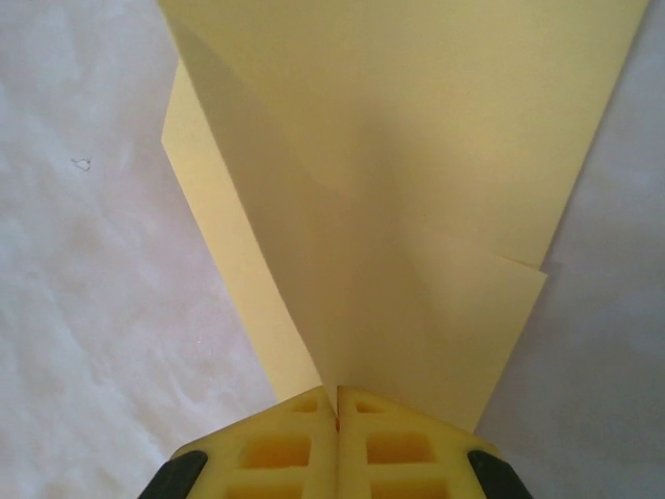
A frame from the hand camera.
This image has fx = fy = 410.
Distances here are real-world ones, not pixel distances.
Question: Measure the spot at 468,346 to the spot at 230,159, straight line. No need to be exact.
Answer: 7 cm

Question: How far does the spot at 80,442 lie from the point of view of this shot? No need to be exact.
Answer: 13 cm

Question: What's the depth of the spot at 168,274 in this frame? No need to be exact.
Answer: 11 cm

